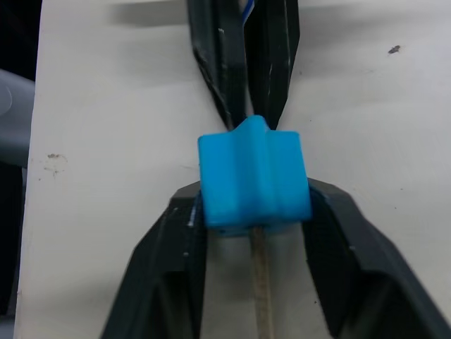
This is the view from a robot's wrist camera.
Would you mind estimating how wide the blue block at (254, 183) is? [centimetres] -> The blue block at (254, 183) has a width of 3 centimetres.
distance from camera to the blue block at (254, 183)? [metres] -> From the viewpoint of this photo, the blue block at (254, 183) is 0.07 metres away.
